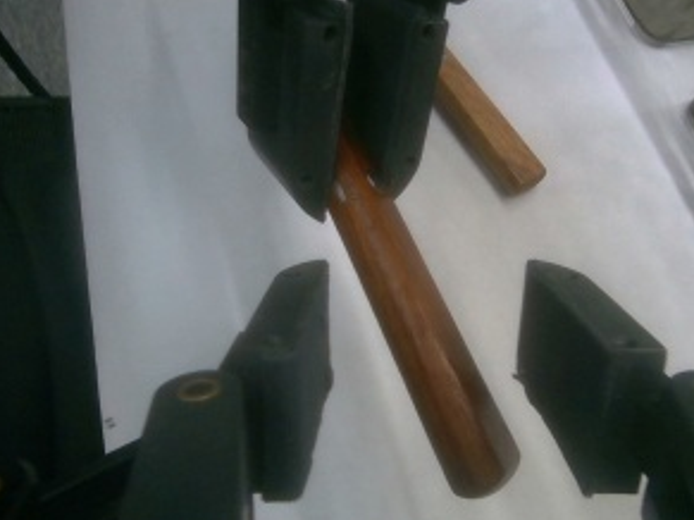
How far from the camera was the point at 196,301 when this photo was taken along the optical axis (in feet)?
0.529

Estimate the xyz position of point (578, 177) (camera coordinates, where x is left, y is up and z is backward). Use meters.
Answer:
(-0.091, 0.032, -0.198)

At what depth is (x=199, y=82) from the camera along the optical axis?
19.2 centimetres

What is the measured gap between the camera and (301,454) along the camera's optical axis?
74 millimetres

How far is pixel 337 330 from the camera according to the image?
0.163 meters

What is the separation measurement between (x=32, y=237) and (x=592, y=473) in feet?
0.729

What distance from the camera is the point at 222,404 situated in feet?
0.218

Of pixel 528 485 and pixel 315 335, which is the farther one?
pixel 528 485

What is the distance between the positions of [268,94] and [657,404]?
0.263 feet

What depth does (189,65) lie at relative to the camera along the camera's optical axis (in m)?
0.194

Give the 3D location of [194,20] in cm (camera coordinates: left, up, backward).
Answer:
(5.8, 9.2, -20.3)

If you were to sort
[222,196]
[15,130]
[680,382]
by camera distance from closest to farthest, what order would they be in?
[680,382], [222,196], [15,130]

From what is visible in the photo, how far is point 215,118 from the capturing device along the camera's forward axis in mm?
187

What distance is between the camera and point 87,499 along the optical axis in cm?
6.4

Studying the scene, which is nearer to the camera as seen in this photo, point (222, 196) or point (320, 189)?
point (320, 189)

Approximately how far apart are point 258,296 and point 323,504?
0.063 m

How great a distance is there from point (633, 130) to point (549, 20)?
63 mm

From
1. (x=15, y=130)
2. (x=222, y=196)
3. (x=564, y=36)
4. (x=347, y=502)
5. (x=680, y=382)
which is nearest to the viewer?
(x=680, y=382)

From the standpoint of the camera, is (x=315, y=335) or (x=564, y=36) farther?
(x=564, y=36)

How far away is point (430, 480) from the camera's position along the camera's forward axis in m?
0.149

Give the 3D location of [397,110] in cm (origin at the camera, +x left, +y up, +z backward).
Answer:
(-1.0, 3.0, -10.3)

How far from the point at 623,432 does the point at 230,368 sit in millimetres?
56

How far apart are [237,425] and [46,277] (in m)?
0.181
